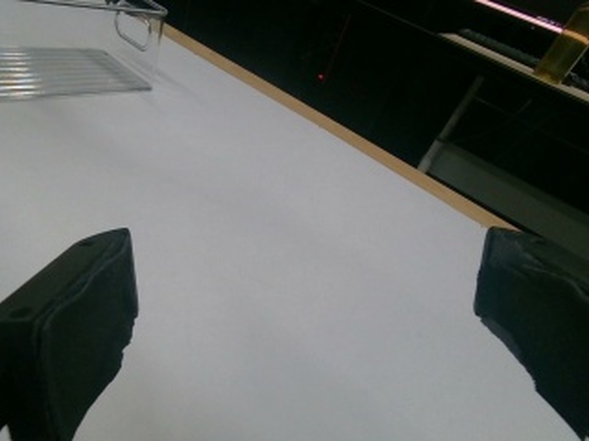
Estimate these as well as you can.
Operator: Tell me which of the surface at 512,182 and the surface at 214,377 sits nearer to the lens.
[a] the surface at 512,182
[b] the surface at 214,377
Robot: [b]
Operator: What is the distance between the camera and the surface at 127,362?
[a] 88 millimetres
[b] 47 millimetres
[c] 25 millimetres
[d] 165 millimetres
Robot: [d]
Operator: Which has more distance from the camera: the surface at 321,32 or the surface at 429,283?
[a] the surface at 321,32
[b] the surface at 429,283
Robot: [a]
